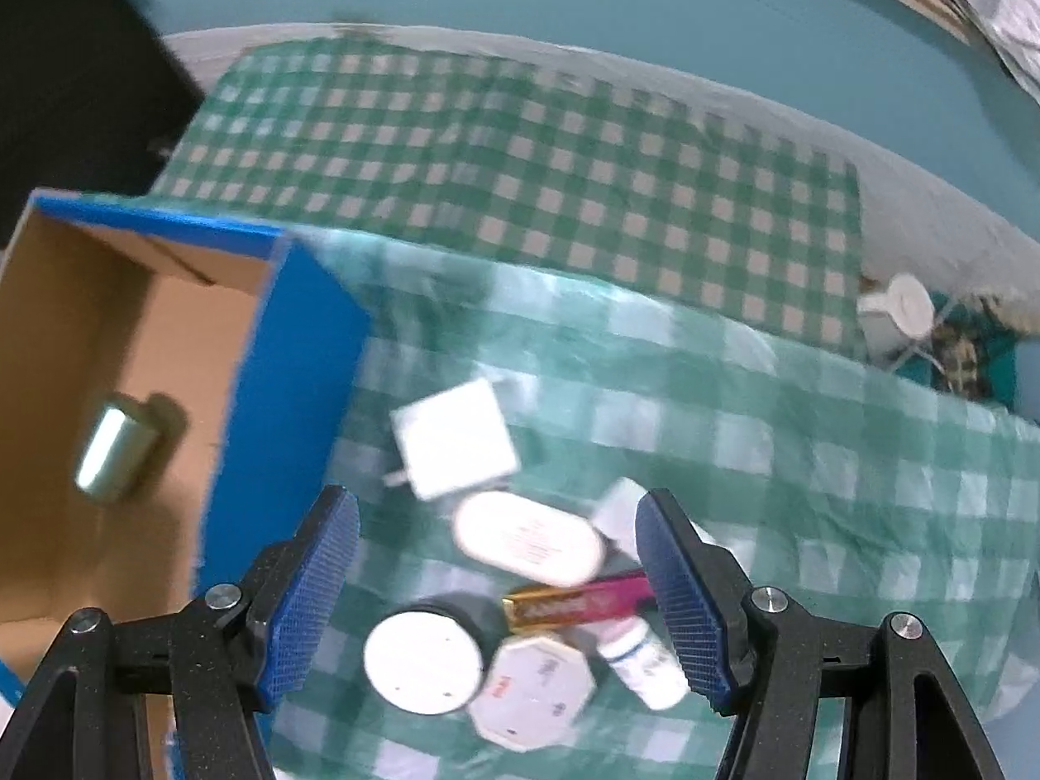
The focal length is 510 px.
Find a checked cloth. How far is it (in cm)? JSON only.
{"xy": [808, 429], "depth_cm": 25.3}
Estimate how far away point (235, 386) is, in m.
0.16
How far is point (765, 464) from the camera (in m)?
0.25
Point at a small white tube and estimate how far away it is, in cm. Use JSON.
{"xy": [642, 652], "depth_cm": 21.3}
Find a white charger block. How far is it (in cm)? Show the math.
Position in the image: (454, 441)
Edge pixels: (401, 460), (506, 424)
Size in pixels = sqrt((506 - 401)^2 + (460 - 424)^2) = 111 px
Real size: about 5.4 cm
Depth = focal length * real size / size in pixels = 510 * 5.4 / 111 = 24.8 cm
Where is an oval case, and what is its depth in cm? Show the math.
Position in the image: (528, 538)
Edge pixels: (453, 512), (602, 565)
Size in pixels = sqrt((602 - 453)^2 + (565 - 512)^2) = 158 px
Real size: about 7.5 cm
Depth = focal length * real size / size in pixels = 510 * 7.5 / 158 = 24.2 cm
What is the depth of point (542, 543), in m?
0.23
